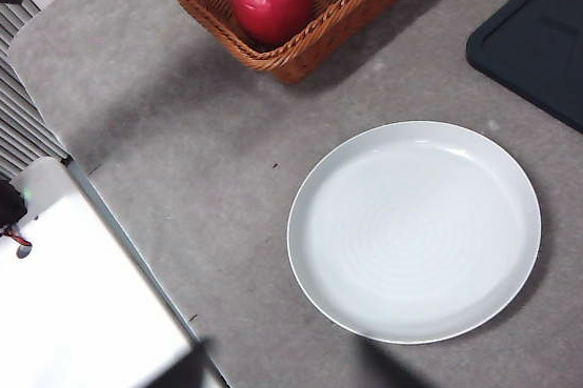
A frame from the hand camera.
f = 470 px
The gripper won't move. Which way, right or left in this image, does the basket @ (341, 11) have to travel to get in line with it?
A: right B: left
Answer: B
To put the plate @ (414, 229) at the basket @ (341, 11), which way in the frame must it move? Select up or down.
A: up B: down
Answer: A
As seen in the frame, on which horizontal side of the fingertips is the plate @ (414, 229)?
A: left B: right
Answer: B
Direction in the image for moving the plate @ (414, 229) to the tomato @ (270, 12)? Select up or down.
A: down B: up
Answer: B
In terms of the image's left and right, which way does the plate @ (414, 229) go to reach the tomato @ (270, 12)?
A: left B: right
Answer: A
